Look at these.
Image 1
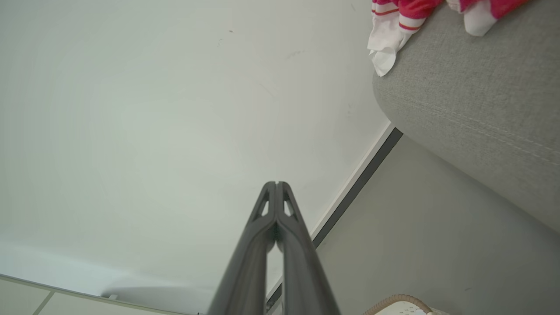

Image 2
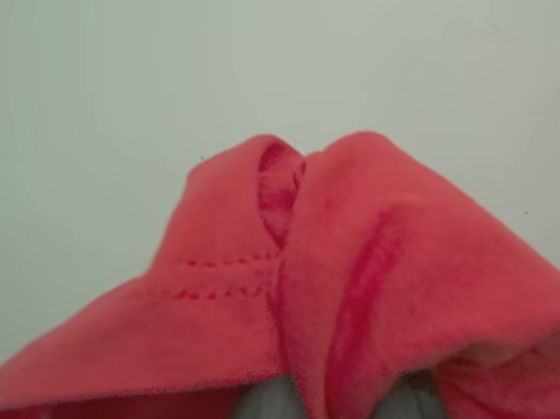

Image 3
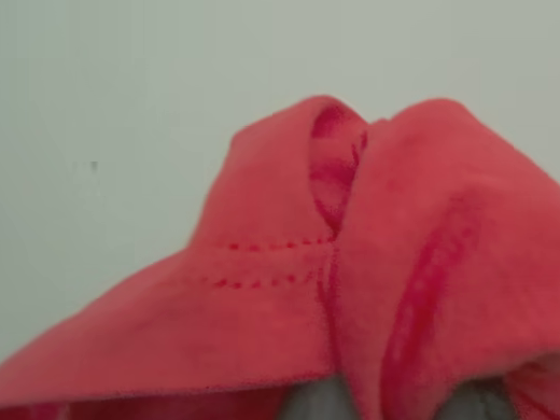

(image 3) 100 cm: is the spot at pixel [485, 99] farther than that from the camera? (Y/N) N.
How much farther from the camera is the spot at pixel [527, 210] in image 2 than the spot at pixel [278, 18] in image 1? 21.3 cm.
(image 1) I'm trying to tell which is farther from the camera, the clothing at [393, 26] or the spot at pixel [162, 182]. The spot at pixel [162, 182].
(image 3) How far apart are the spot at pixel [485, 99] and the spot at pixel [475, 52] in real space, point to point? Around 4.1 cm.
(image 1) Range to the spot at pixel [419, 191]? Around 58.4 cm.
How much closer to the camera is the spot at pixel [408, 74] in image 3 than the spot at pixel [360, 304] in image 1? 20.4 cm.
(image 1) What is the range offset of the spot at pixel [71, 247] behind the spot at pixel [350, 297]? Around 12.7 cm.
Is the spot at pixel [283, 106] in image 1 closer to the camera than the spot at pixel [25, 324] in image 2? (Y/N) Y.
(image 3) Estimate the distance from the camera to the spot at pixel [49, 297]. Around 49.0 cm.
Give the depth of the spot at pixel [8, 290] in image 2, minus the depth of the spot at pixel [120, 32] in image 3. 27.3 cm.
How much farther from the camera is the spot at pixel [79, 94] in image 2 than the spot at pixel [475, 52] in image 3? 25.1 cm.
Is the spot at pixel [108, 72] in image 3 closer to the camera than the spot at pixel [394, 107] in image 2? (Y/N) Y.
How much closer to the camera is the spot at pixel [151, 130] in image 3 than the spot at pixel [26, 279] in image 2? 25.4 cm.
